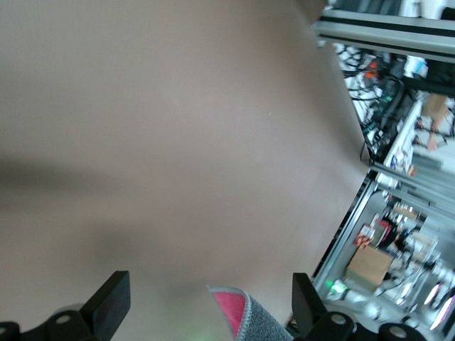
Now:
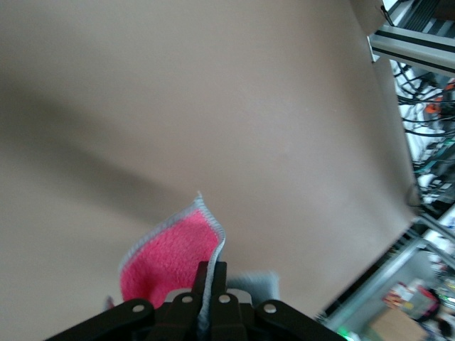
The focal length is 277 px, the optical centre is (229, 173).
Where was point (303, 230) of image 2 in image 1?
[285, 221]
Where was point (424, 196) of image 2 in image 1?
[372, 148]
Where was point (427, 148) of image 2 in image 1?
[370, 107]
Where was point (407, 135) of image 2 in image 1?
[353, 102]
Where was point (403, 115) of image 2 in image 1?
[349, 86]
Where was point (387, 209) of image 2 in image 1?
[348, 171]
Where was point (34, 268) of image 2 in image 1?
out of view
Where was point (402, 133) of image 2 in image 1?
[350, 102]
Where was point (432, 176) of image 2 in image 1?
[376, 130]
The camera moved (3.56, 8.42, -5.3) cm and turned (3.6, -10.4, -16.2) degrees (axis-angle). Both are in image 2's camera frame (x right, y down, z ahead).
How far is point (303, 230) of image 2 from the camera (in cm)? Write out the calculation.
Match in image 1: (285, 221)
Lens distortion: small
Without the rotation = (285, 221) rotated by (-3.6, 10.4, 16.2) degrees = (321, 264)
Disparity in y = 264 − 230 = 34 px
Pixels from centre = 264 − 173 = 91 px
Depth = (focal length × move down − pixels from centre × move ahead) ÷ disparity = (277 × 8.42 − 91 × (-5.3)) ÷ 34 = (2332.34 − (-482.3)) ÷ 34 = 2814.64 ÷ 34 = 82.8 cm
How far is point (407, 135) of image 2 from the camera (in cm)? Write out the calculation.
Match in image 1: (353, 102)
Lens distortion: small
Without the rotation = (353, 102) rotated by (-3.6, 10.4, 16.2) degrees = (432, 162)
Disparity in y = 162 − 135 = 27 px
Pixels from centre = 162 − 173 = -11 px
Depth = (focal length × move down − pixels from centre × move ahead) ÷ disparity = (277 × 8.42 − (-11) × (-5.3)) ÷ 27 = (2332.34 − 58.3) ÷ 27 = 2274.04 ÷ 27 = 84.2 cm
